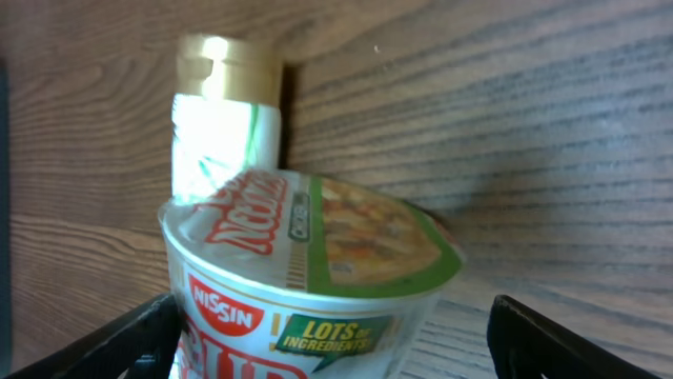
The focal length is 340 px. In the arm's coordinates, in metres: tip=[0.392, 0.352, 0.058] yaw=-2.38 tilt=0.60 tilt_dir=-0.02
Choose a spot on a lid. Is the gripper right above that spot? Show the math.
Lid: at (229, 68)
Going straight down, the gripper lands at: (332, 313)
Gap right in the image ≈ -0.065 m
Gap up in the image ≈ 0.085 m
Image right, in the arm's axes = (cos(yaw), sin(yaw)) = (cos(-2.38), sin(-2.38)) = (-0.724, -0.690)
Image up, in the arm's axes = (-sin(yaw), cos(yaw)) = (0.690, -0.724)
Move = gap right · image right + gap up · image up = -0.065 · (-0.724, -0.690) + 0.085 · (0.690, -0.724) = (0.106, -0.017) m
Goal = tip + move = (0.392, 0.352) + (0.106, -0.017) = (0.498, 0.335) m
Distance to move = √(0.106² + (-0.017)²) = 0.107 m
Lined up (within 0.02 m)? 0.107 ≥ 0.02, so no
